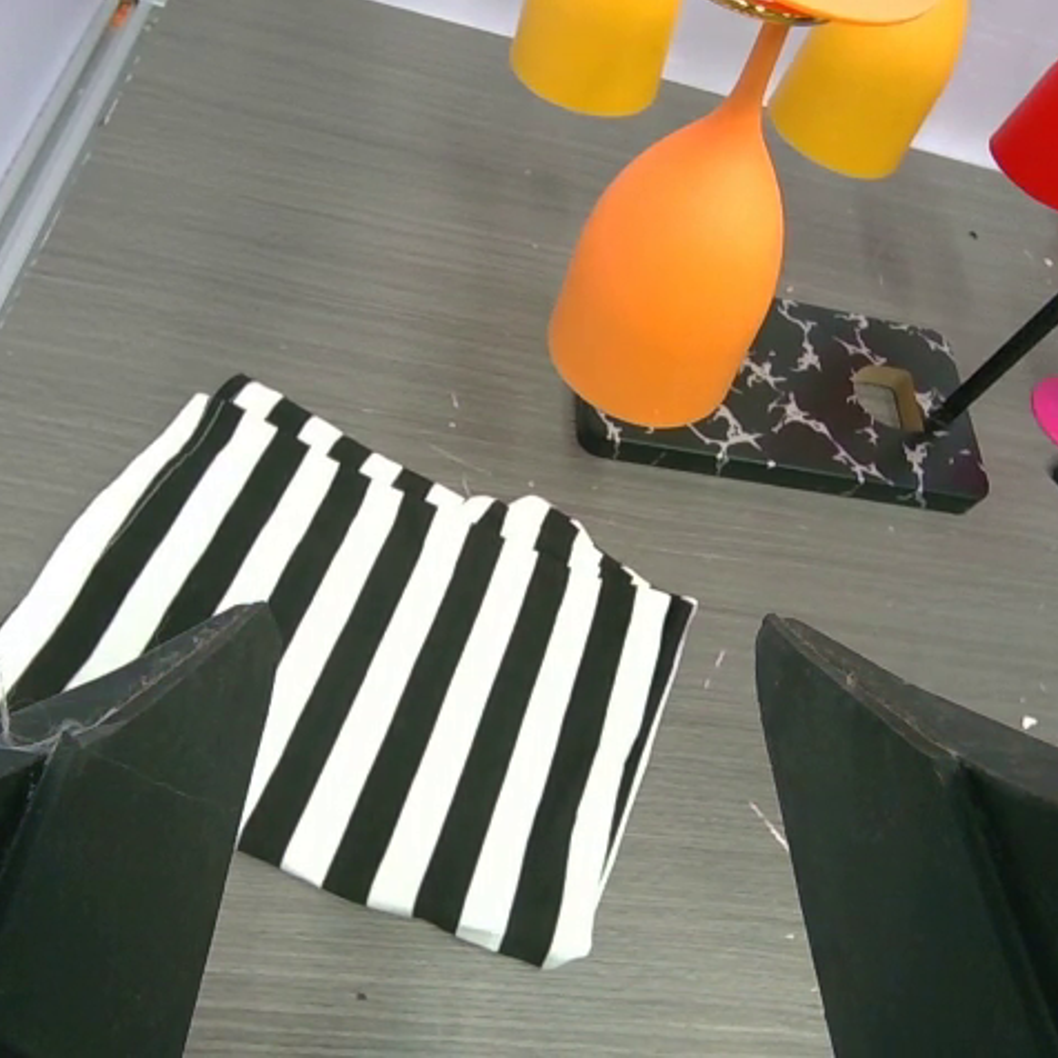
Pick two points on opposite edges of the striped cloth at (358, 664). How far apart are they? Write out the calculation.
Actual span ≈ 28.7 cm
Opposite edges: (60, 541), (638, 779)
Span in pixels = √((638 − 60)² + (779 − 541)²) = 625 px
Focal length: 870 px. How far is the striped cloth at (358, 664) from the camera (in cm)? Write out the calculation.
Depth = focal length × actual span / span in pixels = 870 × 28.7 / 625 = 40.0 cm
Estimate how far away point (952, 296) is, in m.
0.650
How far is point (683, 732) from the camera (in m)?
0.430
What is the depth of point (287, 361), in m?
0.483
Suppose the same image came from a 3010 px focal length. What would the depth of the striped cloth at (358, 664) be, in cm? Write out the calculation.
Depth = focal length × actual span / span in pixels = 3010 × 28.7 / 625 = 138.2 cm
